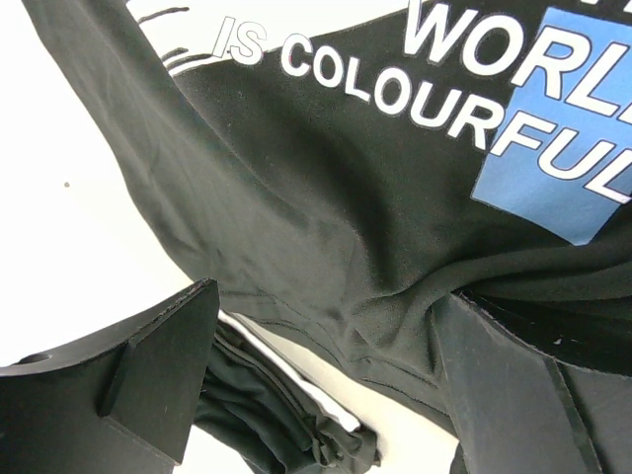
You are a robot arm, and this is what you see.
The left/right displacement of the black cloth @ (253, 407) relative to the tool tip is 6 centimetres left.
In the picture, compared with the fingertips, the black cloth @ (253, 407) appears lower.
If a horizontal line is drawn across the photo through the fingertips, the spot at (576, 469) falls below it.
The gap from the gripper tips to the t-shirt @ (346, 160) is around 5 centimetres.
